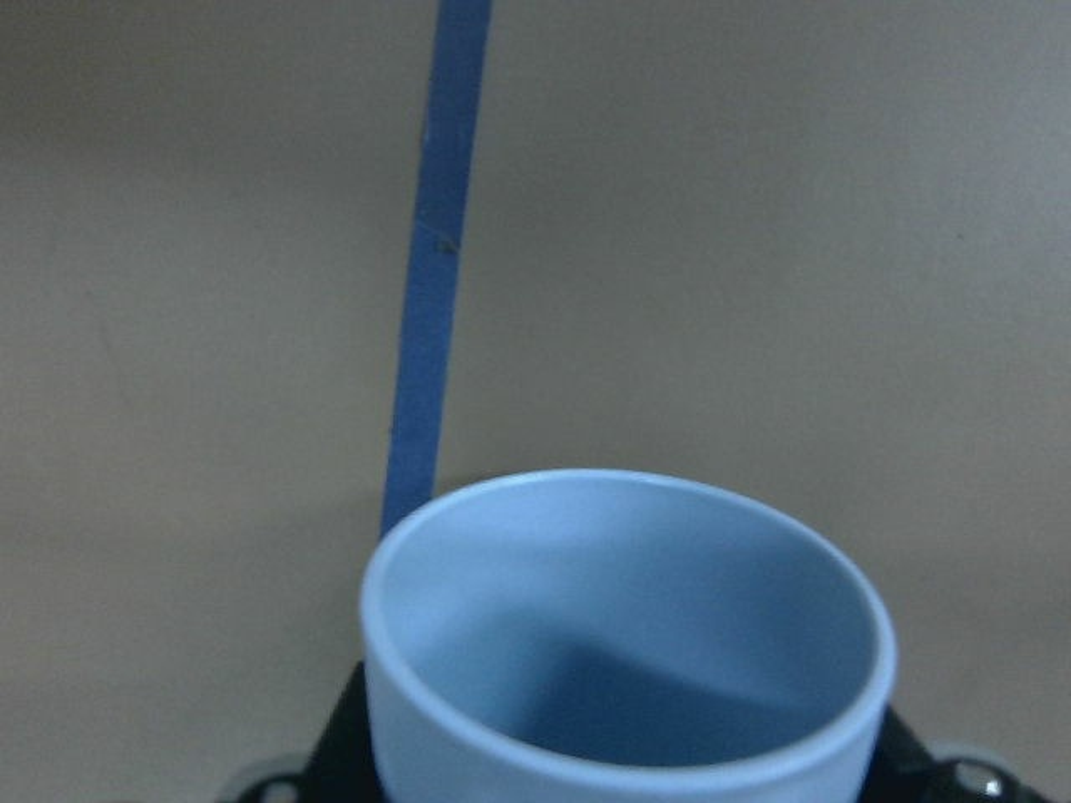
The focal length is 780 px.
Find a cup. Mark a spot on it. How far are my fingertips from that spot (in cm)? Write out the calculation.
Where the fingertips would meet: pixel (596, 683), depth ~ 16.0 cm
Cup: pixel (670, 636), depth ~ 15.6 cm
Ahead = object depth - fingertip depth = 15.6 - 16.0 = -0.4 cm
Right of the fingertips ~ 1.4 cm
Down from the fingertips ~ -1.1 cm
Distance = sqrt(ahead**2 + right**2 + down**2) = sqrt((-0.4)**2 + 1.4**2 + (-1.1)**2) = 1.8 cm
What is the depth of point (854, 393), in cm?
16.9
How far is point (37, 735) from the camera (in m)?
0.170
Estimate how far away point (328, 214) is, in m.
0.157
